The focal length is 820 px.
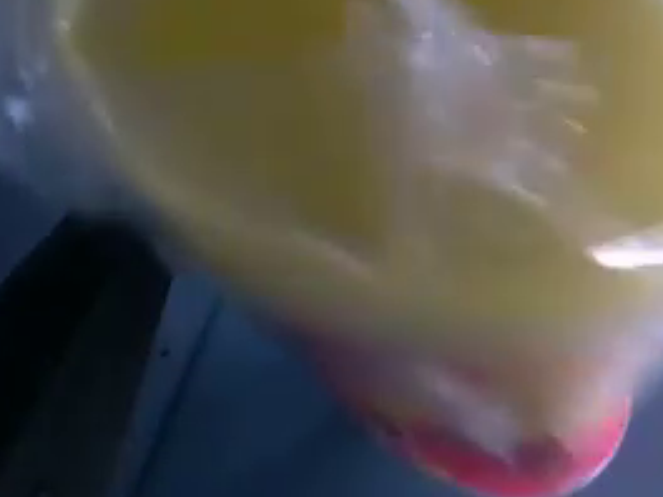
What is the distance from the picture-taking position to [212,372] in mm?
272

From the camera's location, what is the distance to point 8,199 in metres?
0.185

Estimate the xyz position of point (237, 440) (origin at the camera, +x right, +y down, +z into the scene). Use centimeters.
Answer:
(-2.8, 5.9, 26.2)

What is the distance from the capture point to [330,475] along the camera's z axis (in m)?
0.251

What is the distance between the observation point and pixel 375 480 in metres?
0.247

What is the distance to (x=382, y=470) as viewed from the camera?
247mm

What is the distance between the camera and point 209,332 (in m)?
0.278

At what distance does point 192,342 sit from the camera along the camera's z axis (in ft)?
0.889

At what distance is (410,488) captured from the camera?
0.799ft

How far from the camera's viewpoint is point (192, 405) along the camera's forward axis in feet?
0.882
